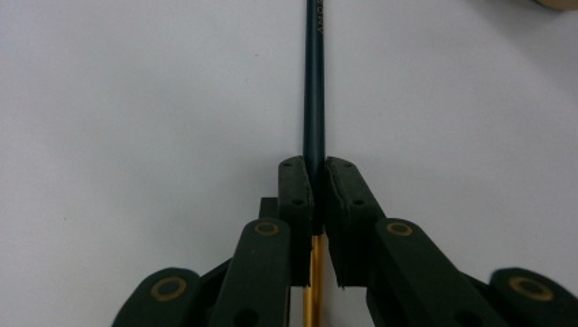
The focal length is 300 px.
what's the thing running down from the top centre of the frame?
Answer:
It's a slim dark blue stick with a gold-coloured section, like a pencil, pen or brush handle.
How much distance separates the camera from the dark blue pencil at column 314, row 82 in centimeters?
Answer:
10.5 cm.
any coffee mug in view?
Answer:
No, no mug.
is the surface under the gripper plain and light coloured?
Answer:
Yes, it's a plain whitish-grey surface.
